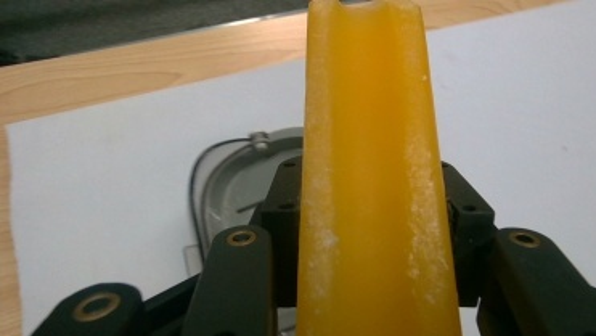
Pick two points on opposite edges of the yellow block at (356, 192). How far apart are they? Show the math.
Actual span ~ 3.2 cm
Opposite edges: (302, 192), (444, 192)
Span in the image = 444 - 302 = 142 px
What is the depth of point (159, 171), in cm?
21.3
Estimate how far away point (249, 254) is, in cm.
7.2
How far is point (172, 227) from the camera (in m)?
0.202
